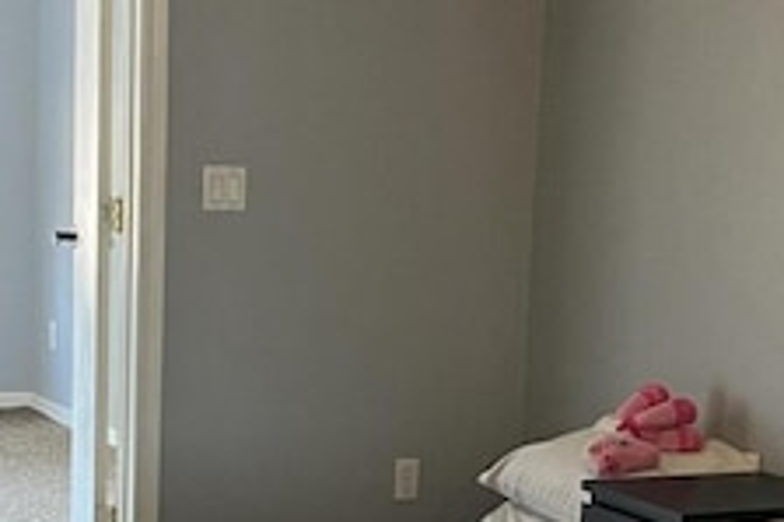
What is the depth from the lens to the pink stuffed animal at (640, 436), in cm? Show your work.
Edge pixels: (589, 444), (705, 444)
True span across the view ≈ 27.2 cm
Apparent span = 705 - 589 = 116 px
Focal length ≈ 2000 px
Depth = focal length * true span / apparent span = 2000 * 27.2 / 116 = 469.0 cm
